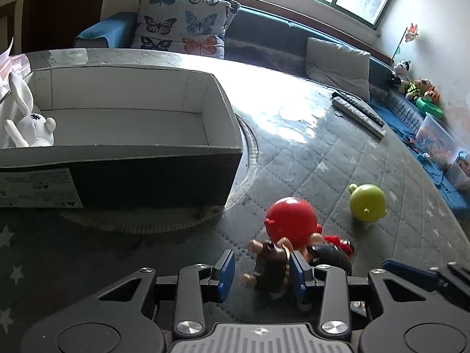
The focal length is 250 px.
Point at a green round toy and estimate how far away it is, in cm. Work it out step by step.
Location: (367, 202)
Edges: (366, 183), (368, 223)
Size in the image = √((368 - 366)² + (223 - 183)²) = 40 px
True size ≈ 5.0 cm
Depth = focal length · true size / size in the image = 250 · 5.0 / 40 = 31.2 cm
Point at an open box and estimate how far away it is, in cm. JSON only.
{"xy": [153, 161], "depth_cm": 17.6}
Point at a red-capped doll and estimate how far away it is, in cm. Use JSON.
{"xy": [288, 225], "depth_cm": 21.8}
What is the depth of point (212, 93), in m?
0.308
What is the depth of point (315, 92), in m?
0.607
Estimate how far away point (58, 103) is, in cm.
25.1
